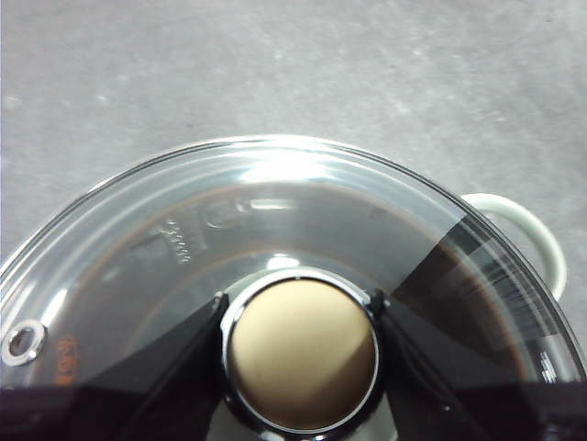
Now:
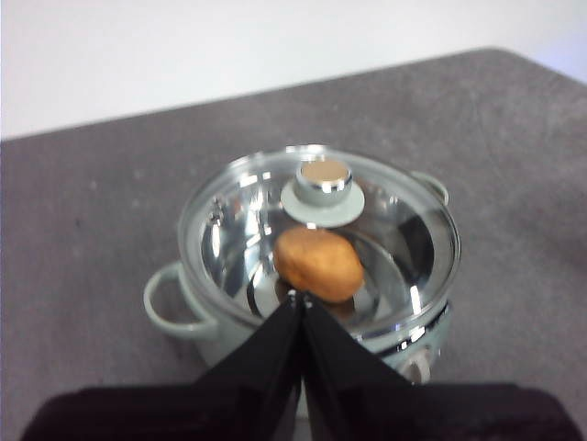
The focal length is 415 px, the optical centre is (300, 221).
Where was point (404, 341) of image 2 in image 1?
out of view
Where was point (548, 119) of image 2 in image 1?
out of view
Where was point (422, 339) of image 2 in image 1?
out of view
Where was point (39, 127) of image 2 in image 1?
out of view
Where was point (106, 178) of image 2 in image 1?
out of view
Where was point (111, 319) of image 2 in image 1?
out of view
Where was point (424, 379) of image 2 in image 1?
out of view
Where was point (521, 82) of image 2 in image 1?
out of view
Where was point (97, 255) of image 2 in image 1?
out of view
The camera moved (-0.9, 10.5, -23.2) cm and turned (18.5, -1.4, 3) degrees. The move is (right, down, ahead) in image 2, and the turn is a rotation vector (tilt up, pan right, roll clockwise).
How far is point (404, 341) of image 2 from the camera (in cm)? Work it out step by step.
In image 1: out of view, so can't triangulate
Depth by eye: about 29.9 cm
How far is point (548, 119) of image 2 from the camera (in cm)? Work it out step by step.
In image 1: out of view, so can't triangulate
Depth by eye: about 78.7 cm
